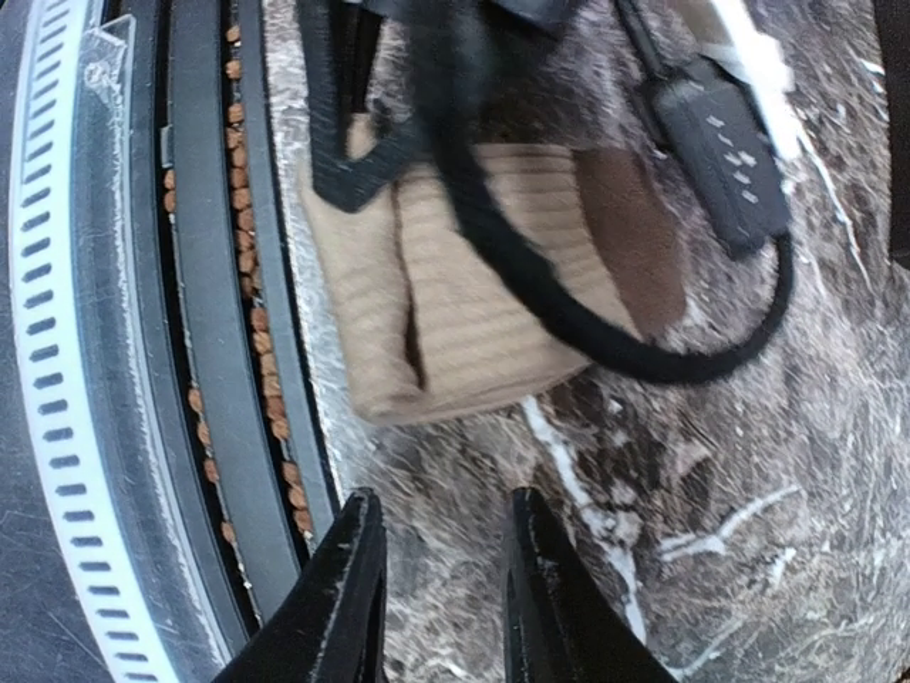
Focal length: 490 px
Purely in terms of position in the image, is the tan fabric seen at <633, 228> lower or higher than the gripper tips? In the image, the tan fabric seen at <633, 228> appears higher than the gripper tips.
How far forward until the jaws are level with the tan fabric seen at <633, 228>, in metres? About 0.093 metres, forward only.
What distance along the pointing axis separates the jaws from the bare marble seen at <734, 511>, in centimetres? Looks like 4.6 centimetres.
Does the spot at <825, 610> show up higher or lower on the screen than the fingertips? The spot at <825, 610> is lower in the picture.
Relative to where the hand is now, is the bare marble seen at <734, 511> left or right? The bare marble seen at <734, 511>? right.
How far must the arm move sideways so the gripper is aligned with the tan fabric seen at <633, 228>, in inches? About 2.3 inches to the right, I think.
